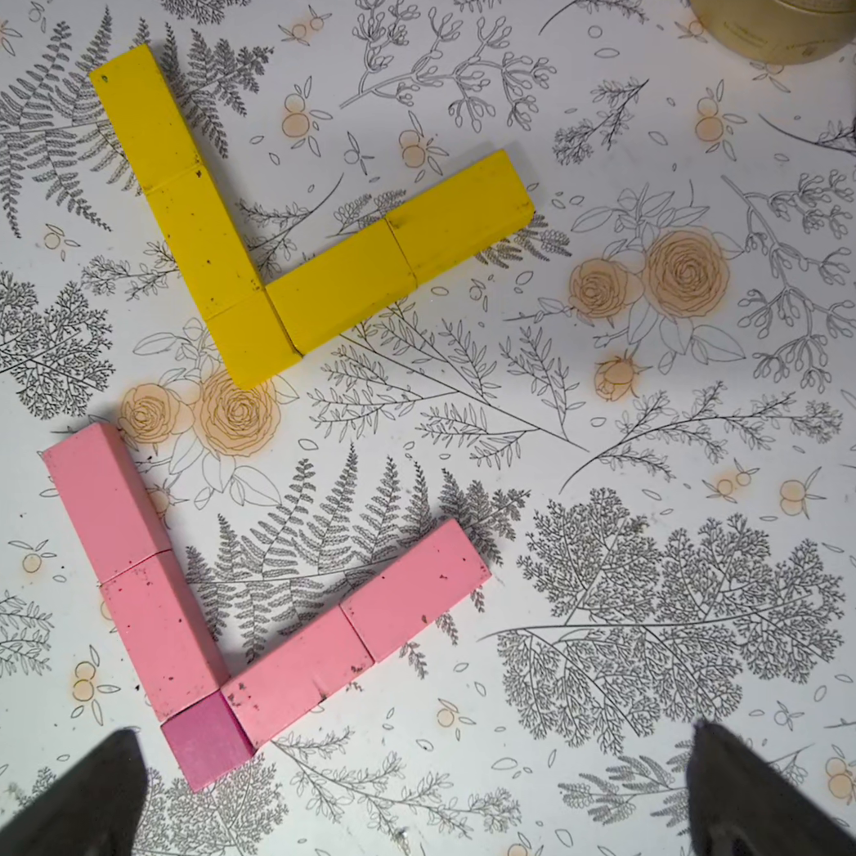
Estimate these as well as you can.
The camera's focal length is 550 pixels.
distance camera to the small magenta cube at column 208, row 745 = 0.23 m
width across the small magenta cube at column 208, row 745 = 0.03 m
